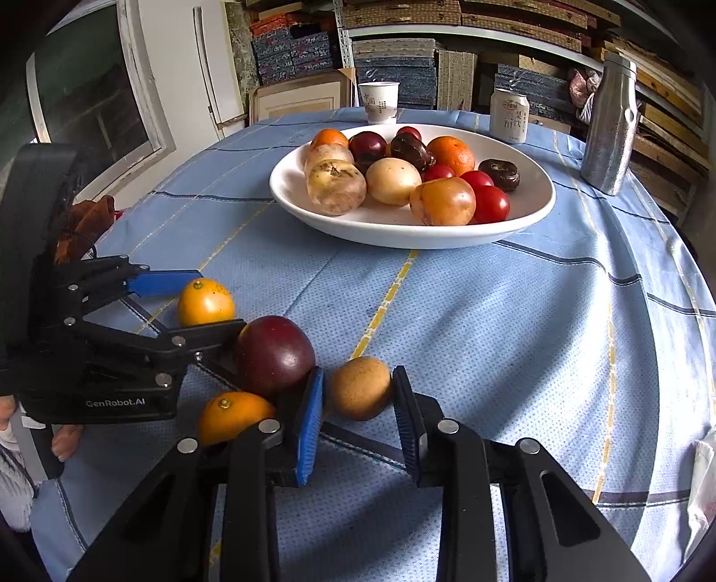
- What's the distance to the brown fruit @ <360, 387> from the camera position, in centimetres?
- Roughly 10.3 centimeters from the viewpoint.
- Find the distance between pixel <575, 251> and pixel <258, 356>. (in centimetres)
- Approximately 23.3 centimeters.
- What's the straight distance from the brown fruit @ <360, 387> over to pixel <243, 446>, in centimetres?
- 5.2 centimeters or so.
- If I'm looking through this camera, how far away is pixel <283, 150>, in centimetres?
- Close to 37.4 centimeters.
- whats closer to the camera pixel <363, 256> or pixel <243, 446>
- Pixel <243, 446> is nearer the lens.
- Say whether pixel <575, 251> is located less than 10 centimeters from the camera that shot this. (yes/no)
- No.
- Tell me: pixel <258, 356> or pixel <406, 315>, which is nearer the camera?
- It looks like pixel <258, 356> is nearer.
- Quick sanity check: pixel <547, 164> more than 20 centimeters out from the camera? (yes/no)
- Yes.
